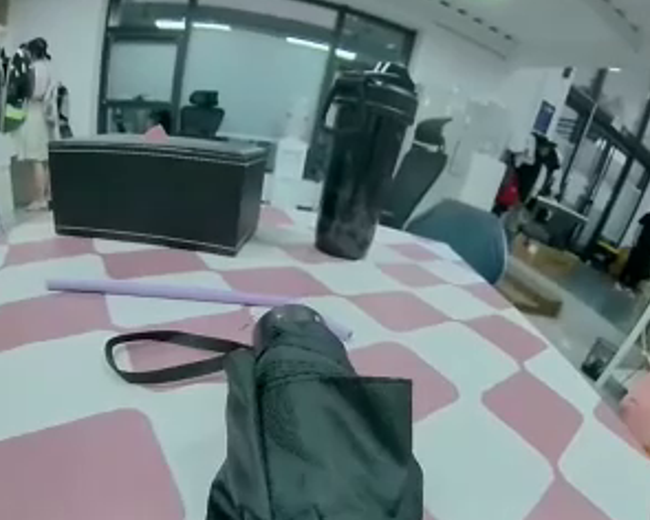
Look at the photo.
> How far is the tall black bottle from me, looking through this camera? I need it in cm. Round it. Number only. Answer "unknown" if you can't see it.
35
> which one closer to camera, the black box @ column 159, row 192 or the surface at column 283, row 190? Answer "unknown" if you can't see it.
black box @ column 159, row 192
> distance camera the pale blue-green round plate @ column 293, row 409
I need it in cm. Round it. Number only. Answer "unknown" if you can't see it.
unknown
